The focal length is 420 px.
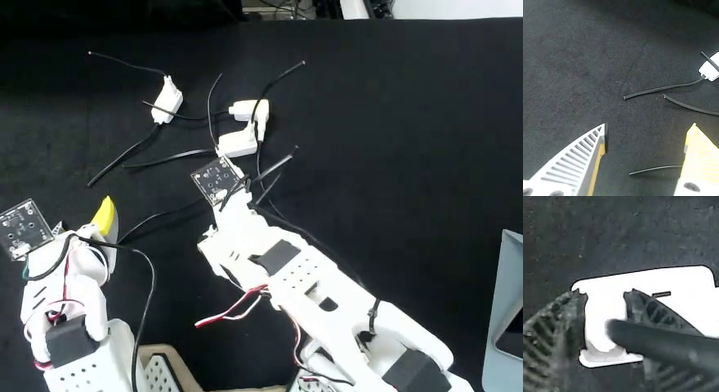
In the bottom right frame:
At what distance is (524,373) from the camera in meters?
0.097

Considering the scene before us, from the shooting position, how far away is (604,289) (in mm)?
132

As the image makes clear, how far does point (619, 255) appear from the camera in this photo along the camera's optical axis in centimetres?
16.2

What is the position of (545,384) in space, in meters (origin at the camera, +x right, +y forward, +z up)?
(-0.016, 0.095, -0.019)

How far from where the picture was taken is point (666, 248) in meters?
0.160

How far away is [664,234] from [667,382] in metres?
0.076

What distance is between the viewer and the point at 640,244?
16.1cm

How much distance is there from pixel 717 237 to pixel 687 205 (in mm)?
17

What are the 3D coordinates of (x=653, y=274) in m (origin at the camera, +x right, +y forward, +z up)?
(0.011, 0.138, 0.006)

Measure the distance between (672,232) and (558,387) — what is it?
3.34 inches

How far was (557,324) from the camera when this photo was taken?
4.52 inches

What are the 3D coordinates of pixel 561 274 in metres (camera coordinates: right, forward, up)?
(-0.023, 0.165, 0.008)

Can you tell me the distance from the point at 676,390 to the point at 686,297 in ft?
0.161

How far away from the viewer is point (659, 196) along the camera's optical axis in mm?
160

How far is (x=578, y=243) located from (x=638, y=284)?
0.040 meters

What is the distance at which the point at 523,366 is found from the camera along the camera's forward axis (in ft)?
0.325

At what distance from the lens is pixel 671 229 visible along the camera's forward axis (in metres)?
0.160
